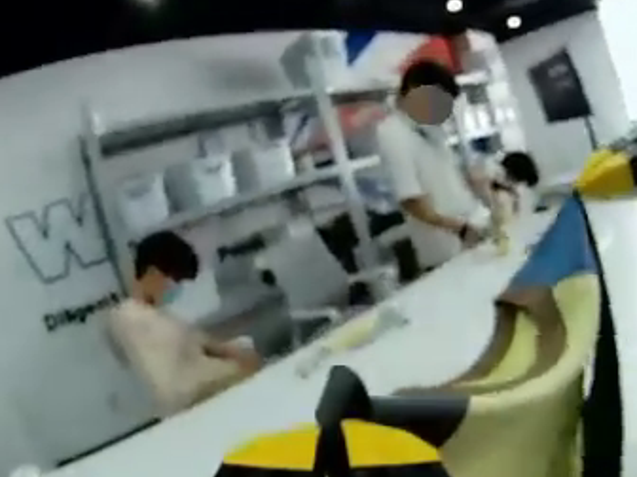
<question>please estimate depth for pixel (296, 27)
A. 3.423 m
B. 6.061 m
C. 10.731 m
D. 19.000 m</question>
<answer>A</answer>
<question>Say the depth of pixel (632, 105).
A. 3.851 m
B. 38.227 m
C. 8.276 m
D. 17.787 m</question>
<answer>A</answer>
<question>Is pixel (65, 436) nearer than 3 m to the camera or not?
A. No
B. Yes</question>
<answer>B</answer>
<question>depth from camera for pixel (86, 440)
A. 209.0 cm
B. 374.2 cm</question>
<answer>A</answer>
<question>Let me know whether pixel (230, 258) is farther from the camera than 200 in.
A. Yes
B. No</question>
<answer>B</answer>
